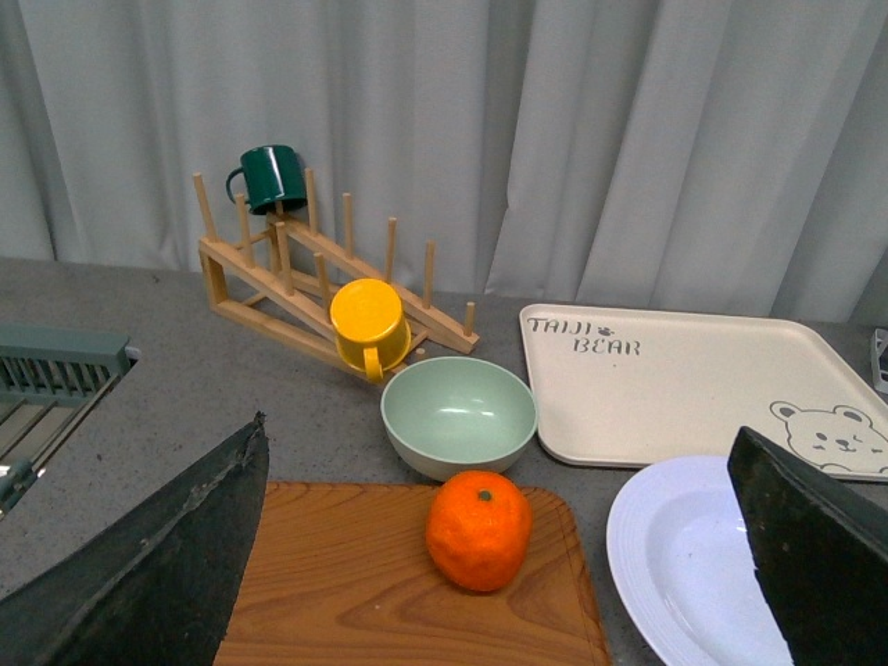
[request] Please report the left/right offset of the plate @ (680, 555) from the gripper. (Unit: cm)
[reply] right by 17 centimetres
[request] Advance the TCP 32 centimetres along its approach direction: would it remain short of the plate @ (680, 555)?
[reply] no
[request] Along the gripper's pointing direction, how far is the fingertip plane from the orange? (Unit: cm)
[reply] 17 centimetres
